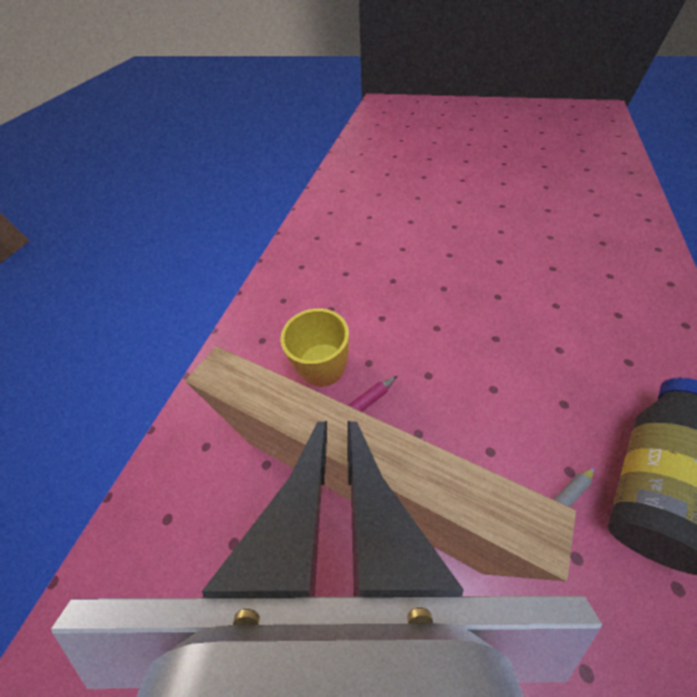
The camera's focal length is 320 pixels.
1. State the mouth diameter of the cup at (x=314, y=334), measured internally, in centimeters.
about 5 cm
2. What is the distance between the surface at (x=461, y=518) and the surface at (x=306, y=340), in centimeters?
about 22 cm
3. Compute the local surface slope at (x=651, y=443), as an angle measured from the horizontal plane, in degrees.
about 58°
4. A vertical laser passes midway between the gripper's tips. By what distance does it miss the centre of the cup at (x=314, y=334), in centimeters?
about 12 cm
